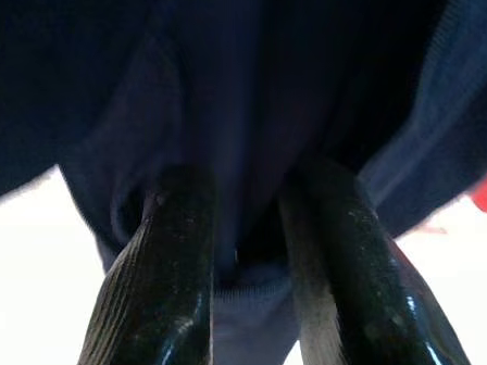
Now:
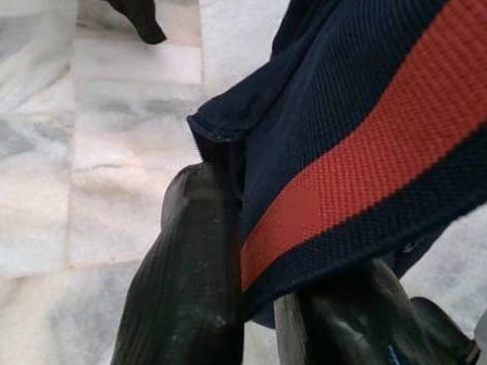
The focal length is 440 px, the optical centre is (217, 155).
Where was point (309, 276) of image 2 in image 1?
on the gripper
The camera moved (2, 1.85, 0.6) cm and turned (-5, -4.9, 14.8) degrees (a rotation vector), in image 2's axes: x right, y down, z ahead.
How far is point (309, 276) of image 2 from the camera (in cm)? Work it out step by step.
Match in image 1: it moves with the camera, so can't triangulate
Estimated depth ~ 6.1 cm
